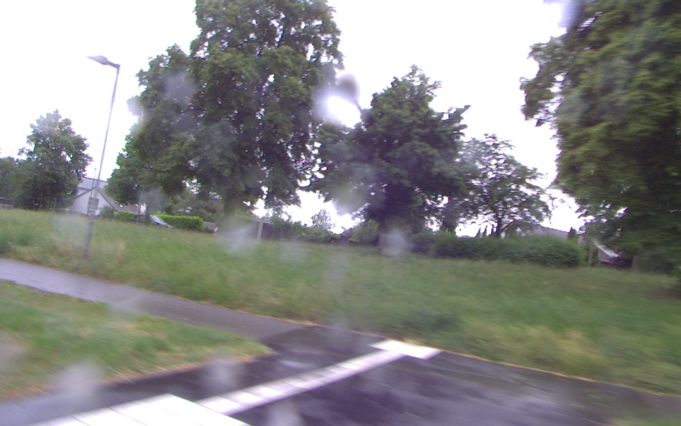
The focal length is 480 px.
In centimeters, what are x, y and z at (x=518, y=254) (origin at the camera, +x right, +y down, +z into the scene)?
(761, 168, 2031)

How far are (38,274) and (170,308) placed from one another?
4.21 meters

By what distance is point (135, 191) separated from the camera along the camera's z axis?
3793 centimetres

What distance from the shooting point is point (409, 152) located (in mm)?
18426

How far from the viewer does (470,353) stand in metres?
7.75

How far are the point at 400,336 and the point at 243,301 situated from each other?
3.42 meters

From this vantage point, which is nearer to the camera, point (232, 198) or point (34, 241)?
point (34, 241)

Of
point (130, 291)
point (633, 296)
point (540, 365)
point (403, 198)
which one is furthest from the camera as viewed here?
point (403, 198)

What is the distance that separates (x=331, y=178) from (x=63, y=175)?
3488 centimetres

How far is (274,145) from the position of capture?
90.9 feet

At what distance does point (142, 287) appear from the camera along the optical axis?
1078 centimetres

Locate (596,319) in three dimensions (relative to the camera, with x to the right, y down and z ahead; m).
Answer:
(4.75, 1.90, 8.70)

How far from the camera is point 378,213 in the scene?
20.1 metres

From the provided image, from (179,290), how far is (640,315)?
9446 mm

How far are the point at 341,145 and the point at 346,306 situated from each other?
11225 mm

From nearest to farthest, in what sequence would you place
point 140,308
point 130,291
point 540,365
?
point 540,365
point 140,308
point 130,291

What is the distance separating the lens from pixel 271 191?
26946 mm

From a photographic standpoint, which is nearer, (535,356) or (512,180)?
(535,356)

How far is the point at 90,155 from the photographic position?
47.8 meters

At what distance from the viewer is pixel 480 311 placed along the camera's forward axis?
30.0 feet

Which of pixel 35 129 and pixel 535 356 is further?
pixel 35 129

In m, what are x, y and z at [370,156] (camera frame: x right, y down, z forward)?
(1.27, -2.30, 20.73)

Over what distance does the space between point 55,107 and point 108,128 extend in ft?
135
